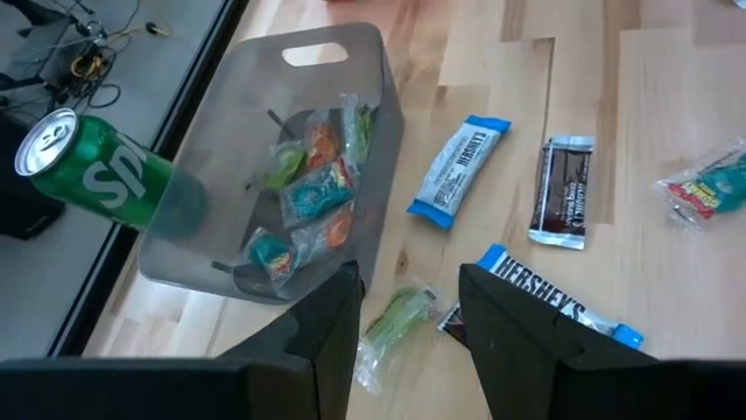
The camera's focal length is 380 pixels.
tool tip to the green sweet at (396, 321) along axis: 4.1 inches
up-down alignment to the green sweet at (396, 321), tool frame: down by 3.6 inches
